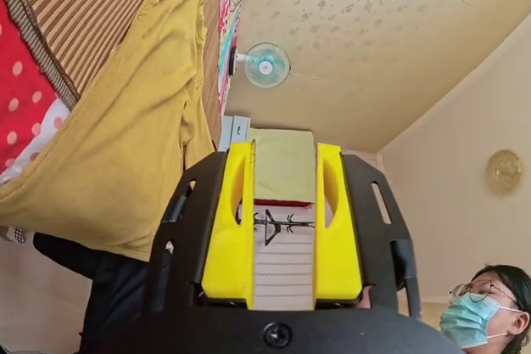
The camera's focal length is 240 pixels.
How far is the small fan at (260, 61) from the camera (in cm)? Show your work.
Physical size ~ 52.7 cm
Endpoints: (257, 86), (263, 43)
Apparent size = sqrt((263 - 257)**2 + (86 - 43)**2) = 43 px
Distance from the camera = focal length * physical size / apparent size = 240 * 52.7 / 43 = 294.1 cm
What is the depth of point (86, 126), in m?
0.260
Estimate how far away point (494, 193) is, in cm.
273.6
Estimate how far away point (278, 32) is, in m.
2.830
